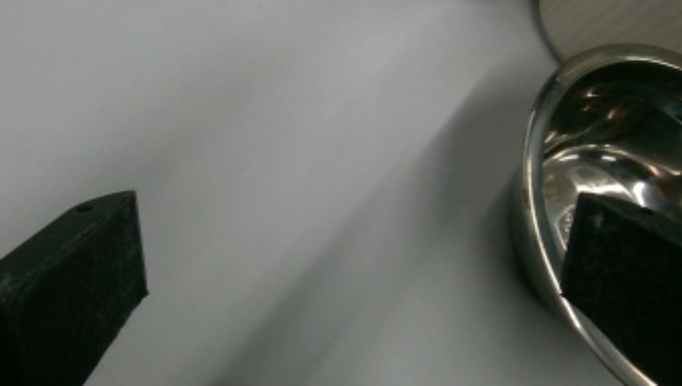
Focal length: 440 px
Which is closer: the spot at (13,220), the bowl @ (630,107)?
Should be the spot at (13,220).
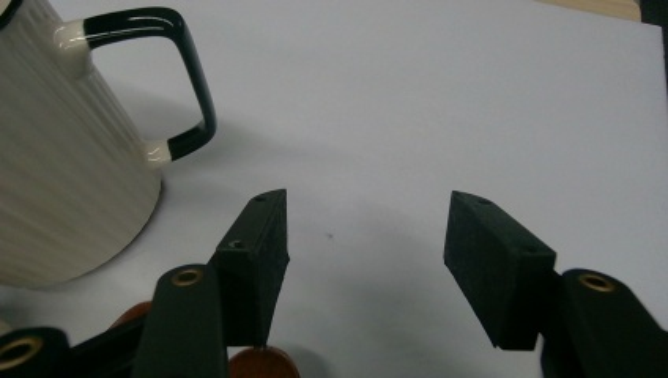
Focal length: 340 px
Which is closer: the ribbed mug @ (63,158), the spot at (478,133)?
Should be the ribbed mug @ (63,158).
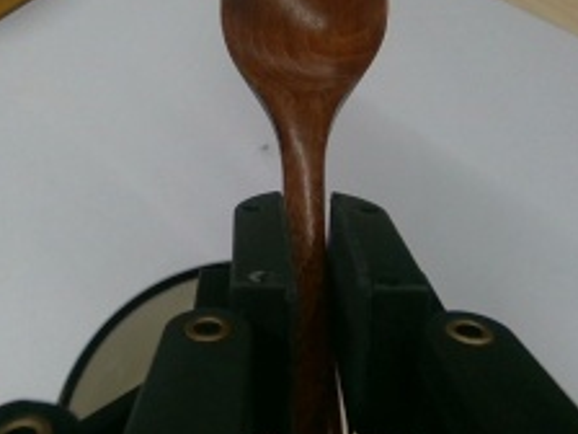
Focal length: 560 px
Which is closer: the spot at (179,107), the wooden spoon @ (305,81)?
Should be the wooden spoon @ (305,81).
